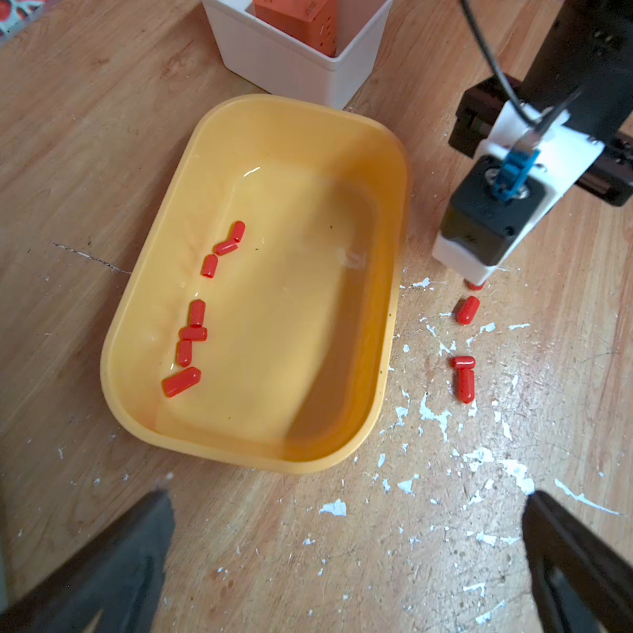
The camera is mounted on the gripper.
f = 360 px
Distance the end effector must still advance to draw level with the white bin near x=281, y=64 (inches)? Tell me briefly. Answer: Approximately 12.5 in.
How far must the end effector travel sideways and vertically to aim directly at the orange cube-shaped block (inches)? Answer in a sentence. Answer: Move 1.6 in left and 6.3 in up.
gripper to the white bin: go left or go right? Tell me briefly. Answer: Left, no doubt.
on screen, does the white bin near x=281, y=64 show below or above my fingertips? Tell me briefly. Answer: In the image, the white bin near x=281, y=64 is above the fingertips.
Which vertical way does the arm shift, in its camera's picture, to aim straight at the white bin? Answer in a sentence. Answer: That's a move up.
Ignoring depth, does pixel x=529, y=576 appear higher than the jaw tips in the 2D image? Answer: No.
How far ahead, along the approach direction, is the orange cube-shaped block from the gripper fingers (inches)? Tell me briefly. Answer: About 13.3 in.
